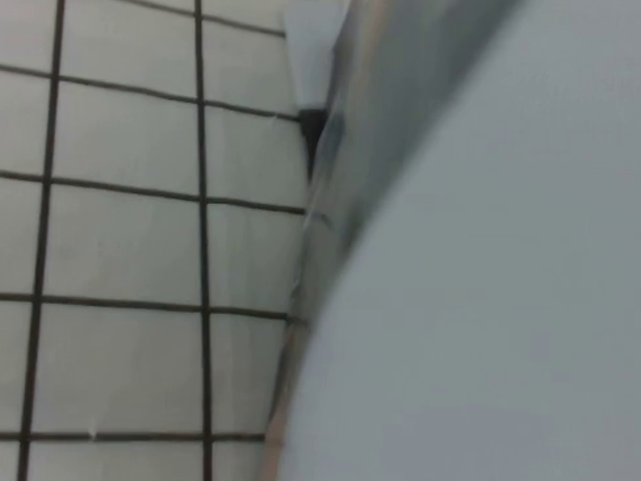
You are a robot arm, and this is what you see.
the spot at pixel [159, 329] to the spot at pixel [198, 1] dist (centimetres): 15
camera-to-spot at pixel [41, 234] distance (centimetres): 26
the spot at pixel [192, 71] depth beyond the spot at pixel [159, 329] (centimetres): 6
